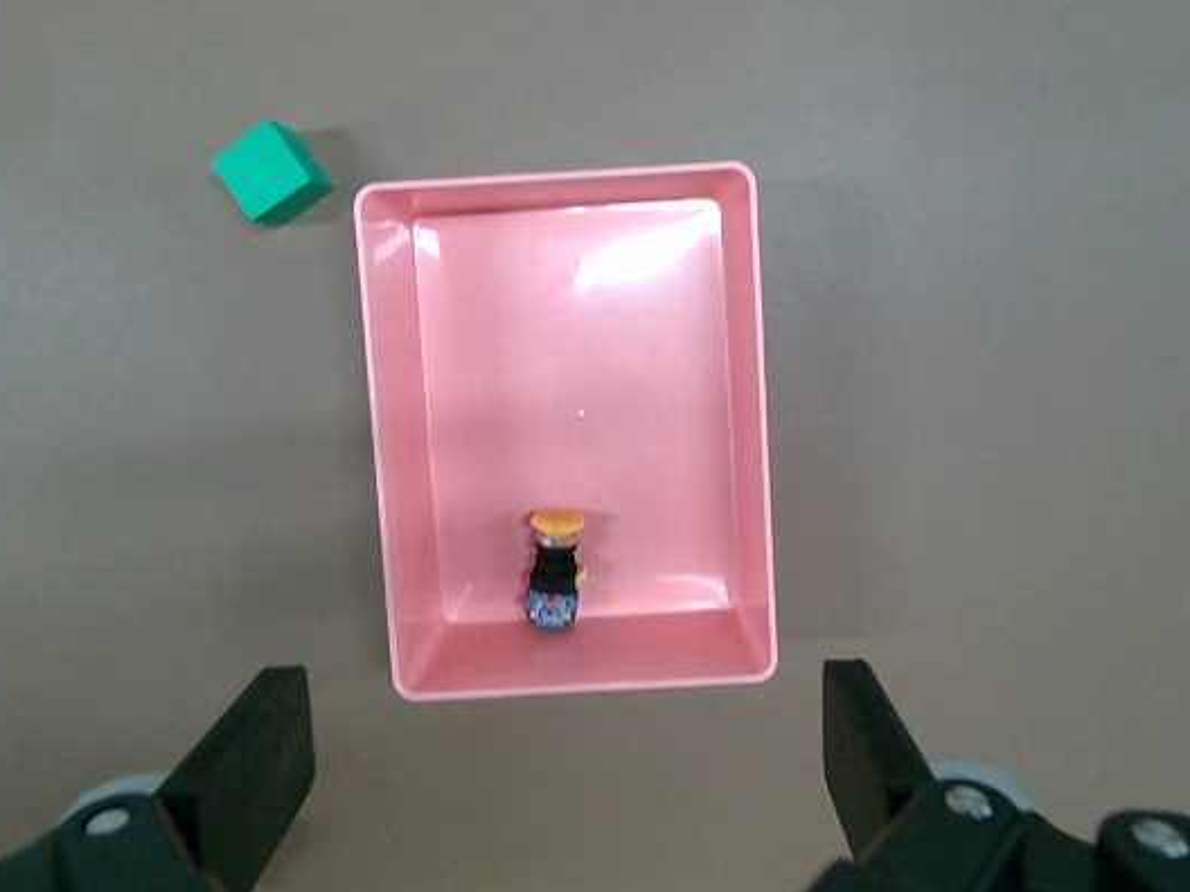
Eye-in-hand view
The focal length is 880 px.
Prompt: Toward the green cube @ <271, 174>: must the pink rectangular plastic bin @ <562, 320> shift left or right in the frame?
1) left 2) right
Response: 1) left

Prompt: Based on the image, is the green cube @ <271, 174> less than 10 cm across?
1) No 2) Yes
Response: 2) Yes

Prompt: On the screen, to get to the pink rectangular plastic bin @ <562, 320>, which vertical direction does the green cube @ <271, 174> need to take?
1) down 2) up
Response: 1) down

